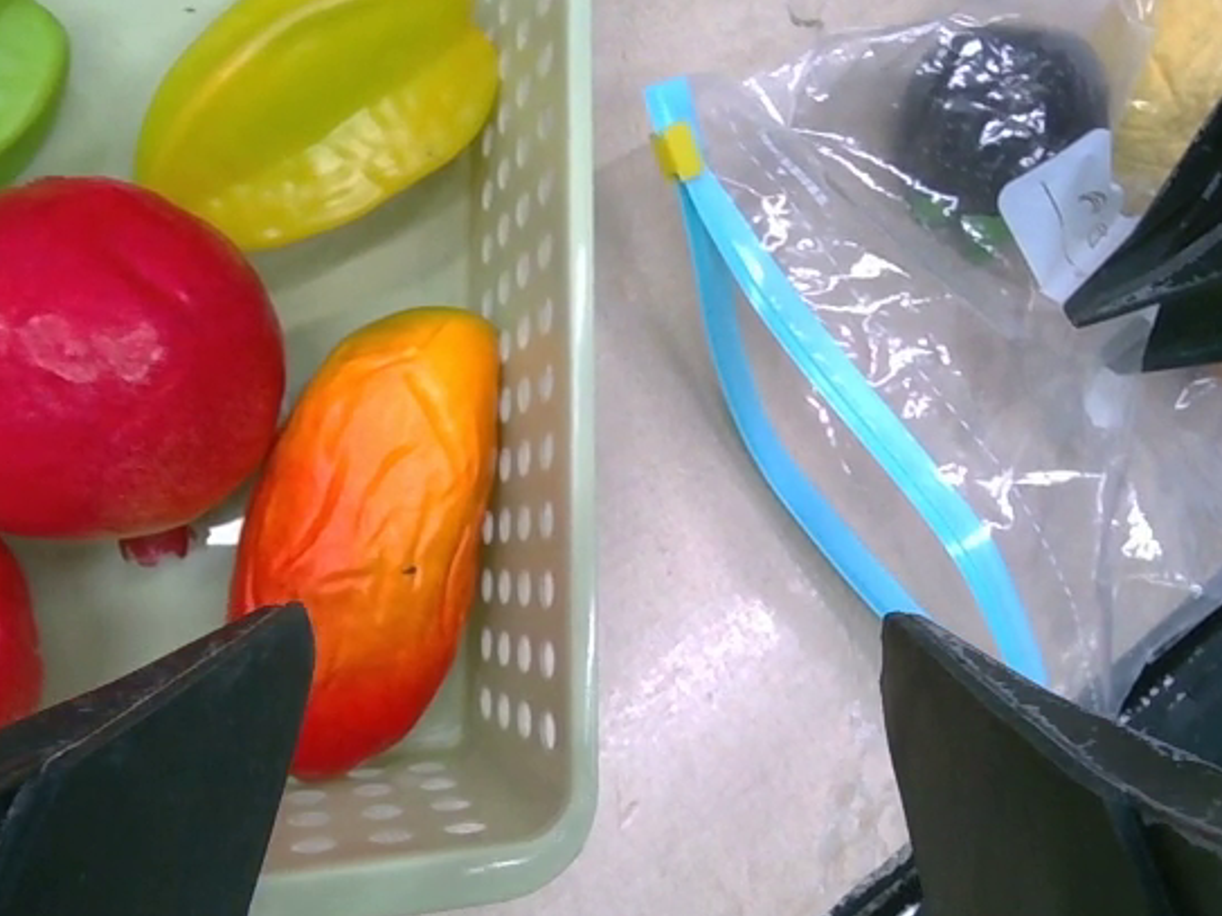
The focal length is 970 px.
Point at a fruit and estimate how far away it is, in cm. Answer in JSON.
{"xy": [358, 548], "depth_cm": 21.0}
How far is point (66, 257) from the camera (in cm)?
17.6
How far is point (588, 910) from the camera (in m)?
0.273
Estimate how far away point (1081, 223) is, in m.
0.295
